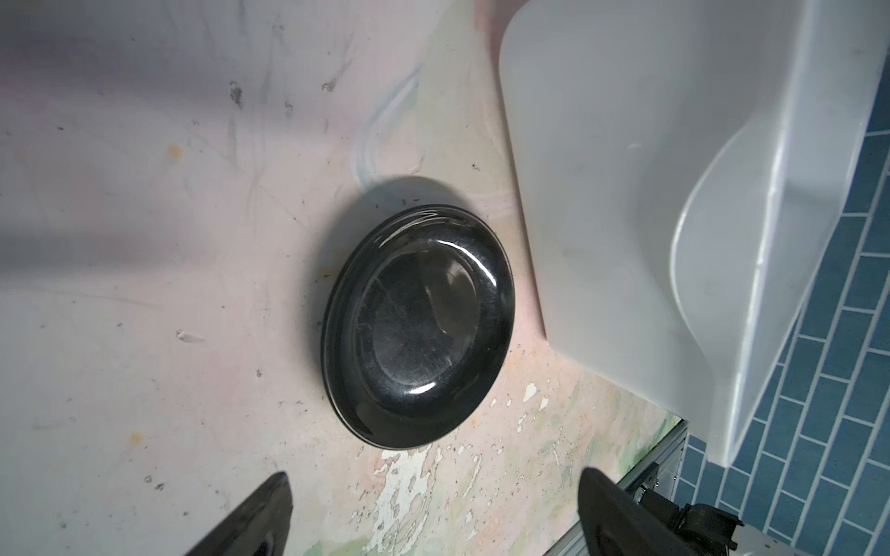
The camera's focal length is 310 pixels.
After going 0.07 m forward, am I still short of the plate at pixel (418,331)? True or false? True
Is the arm lined up on the plate at pixel (418,331), give or take 0.011 m? True or false? False
